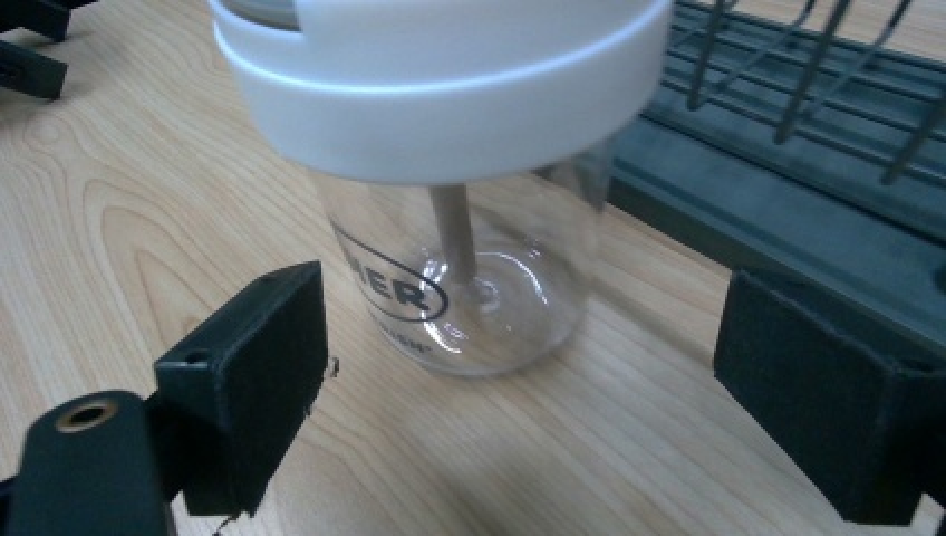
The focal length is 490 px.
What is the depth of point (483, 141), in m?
0.072
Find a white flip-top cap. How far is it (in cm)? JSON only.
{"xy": [409, 92], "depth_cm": 6.7}
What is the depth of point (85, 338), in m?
0.173
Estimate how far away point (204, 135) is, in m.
0.250
